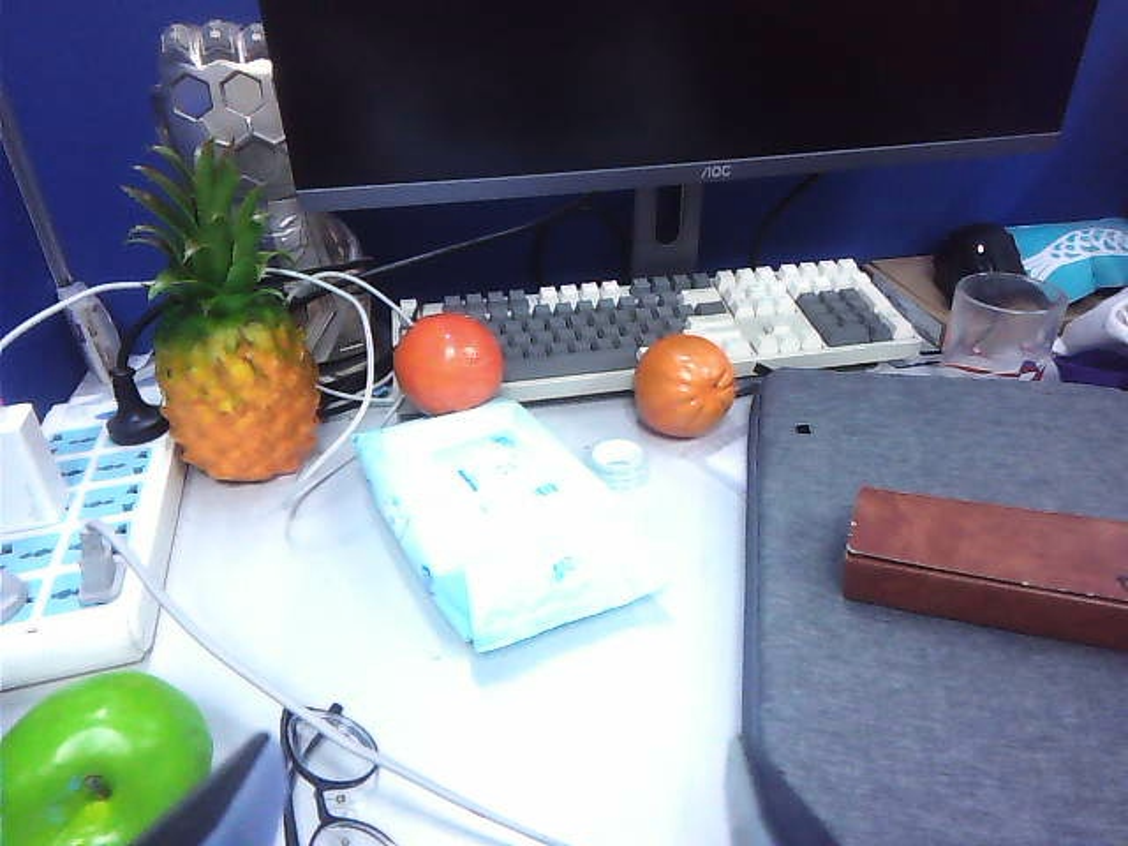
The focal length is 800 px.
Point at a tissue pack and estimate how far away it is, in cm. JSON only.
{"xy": [501, 519], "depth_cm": 46.0}
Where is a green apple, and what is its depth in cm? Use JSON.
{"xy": [96, 760], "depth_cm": 31.1}
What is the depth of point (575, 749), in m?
0.379
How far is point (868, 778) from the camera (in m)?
0.341
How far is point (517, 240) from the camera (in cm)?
75.2
